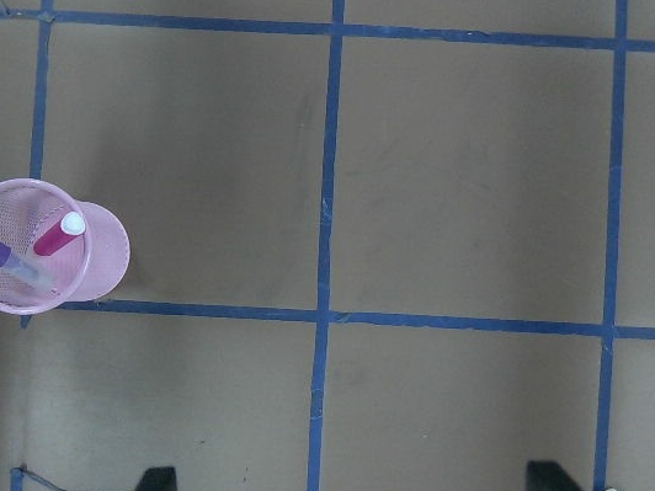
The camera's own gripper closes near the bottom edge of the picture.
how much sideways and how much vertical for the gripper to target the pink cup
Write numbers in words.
left two hundred twenty-five millimetres, up seventy-three millimetres
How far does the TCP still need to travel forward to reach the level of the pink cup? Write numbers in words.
two hundred seventy millimetres
